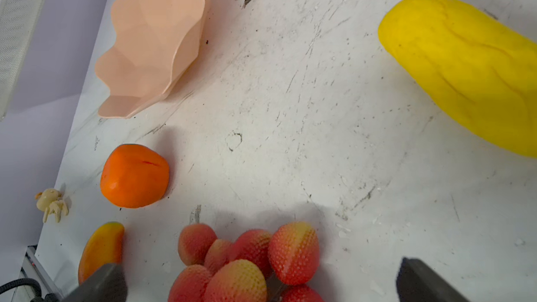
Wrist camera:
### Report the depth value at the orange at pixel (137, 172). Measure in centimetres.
About 33.0 cm

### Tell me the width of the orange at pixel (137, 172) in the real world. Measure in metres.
About 0.073 m

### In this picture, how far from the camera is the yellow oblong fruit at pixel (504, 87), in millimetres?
About 133 mm

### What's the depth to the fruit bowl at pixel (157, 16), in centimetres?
About 46.6 cm

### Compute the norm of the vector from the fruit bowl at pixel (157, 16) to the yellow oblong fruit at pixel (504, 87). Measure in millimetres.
About 449 mm

